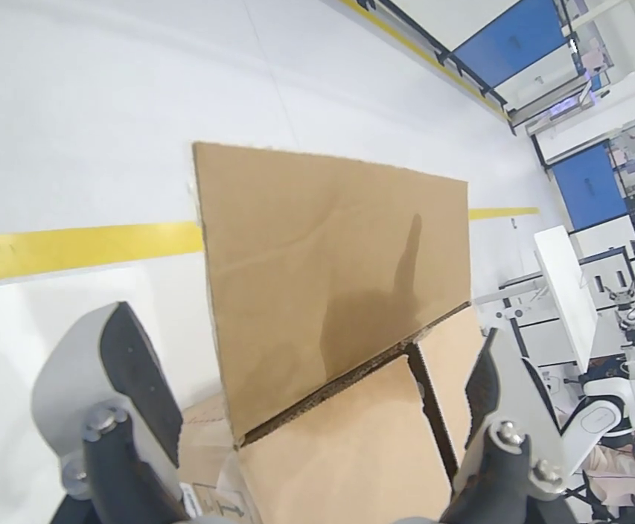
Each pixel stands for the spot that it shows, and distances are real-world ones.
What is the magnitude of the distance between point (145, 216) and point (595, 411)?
82.33 inches

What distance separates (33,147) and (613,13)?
6410mm

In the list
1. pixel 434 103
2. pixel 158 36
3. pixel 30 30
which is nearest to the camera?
pixel 30 30

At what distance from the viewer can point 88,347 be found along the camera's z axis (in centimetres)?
8.0

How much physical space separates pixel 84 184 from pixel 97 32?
543 mm

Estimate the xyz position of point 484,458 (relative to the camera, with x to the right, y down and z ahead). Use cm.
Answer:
(3.8, 4.5, 7.6)

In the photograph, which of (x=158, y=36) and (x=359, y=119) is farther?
(x=359, y=119)

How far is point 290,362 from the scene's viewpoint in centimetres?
16.5

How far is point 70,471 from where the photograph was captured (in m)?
0.068

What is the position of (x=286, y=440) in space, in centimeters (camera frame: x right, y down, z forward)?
(-1.4, 8.4, 15.7)

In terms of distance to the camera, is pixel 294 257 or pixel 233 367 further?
pixel 294 257

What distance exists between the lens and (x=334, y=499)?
0.163 m

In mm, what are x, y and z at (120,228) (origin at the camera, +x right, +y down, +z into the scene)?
(-523, -90, 948)

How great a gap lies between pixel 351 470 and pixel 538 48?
5.086 meters

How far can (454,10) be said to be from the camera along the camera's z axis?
314.1 cm

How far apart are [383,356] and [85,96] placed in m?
1.170

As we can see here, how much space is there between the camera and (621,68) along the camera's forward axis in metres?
4.862

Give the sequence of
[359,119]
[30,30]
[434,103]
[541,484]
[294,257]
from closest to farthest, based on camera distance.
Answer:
[541,484], [294,257], [30,30], [359,119], [434,103]

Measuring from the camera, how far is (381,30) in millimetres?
2874

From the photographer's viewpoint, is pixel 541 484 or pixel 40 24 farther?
pixel 40 24

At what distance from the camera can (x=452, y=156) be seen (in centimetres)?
311.4

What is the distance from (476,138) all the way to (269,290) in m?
4.159

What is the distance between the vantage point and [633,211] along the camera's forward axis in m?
5.418
